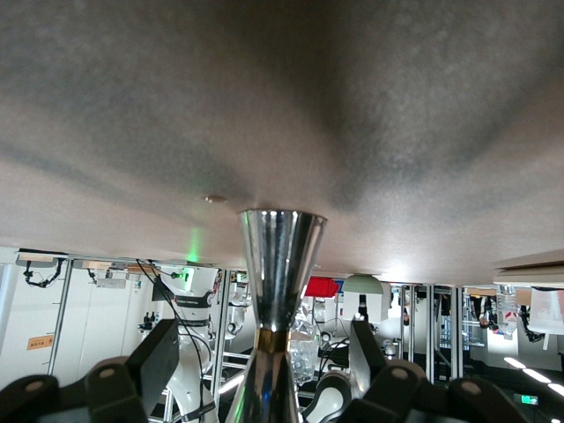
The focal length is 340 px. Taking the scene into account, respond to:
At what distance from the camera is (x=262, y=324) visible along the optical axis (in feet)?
0.484

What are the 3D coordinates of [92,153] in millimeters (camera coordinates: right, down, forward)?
(-49, -16, 86)

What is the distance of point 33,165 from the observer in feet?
0.327

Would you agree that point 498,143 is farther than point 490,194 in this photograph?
No

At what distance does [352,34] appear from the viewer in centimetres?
3.8

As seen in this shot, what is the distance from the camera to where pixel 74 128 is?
70mm

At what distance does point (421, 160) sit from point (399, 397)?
68 millimetres

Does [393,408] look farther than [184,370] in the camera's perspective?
No

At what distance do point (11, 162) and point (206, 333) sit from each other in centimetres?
118.9

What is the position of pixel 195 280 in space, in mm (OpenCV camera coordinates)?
(-304, 222, 1159)

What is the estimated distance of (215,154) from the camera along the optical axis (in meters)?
0.080

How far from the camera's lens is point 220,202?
0.133 meters

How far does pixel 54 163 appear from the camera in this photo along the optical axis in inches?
3.79

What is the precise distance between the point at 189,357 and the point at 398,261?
3.323 feet

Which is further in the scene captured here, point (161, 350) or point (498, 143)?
point (161, 350)

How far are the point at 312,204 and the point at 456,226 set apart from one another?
0.219ft

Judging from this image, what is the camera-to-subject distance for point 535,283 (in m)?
0.291
